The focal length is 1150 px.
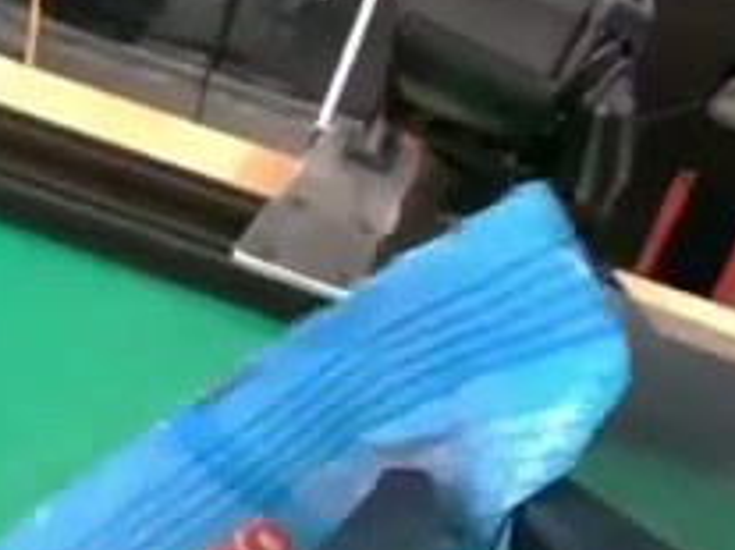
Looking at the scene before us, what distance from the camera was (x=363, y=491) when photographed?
0.338ft

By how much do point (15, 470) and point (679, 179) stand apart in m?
0.57

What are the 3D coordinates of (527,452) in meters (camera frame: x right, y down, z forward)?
(0.013, 0.015, 0.097)

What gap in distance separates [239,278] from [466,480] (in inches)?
13.77

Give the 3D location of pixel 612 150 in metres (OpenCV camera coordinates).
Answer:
(0.084, -0.043, 0.404)

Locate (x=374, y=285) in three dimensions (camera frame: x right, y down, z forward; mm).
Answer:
(1, 1, 104)

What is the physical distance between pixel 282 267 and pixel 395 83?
0.08 meters

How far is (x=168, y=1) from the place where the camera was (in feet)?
10.53

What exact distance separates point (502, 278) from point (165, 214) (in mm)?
383

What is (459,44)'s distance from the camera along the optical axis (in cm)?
39.1

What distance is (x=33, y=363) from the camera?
1.220 feet

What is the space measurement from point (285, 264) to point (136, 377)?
0.09 m

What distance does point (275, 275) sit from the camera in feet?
1.45

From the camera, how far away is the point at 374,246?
47.8cm

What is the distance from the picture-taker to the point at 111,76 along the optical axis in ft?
9.35

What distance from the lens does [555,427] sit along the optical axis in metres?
0.10

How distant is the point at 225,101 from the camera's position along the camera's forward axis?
304.9cm
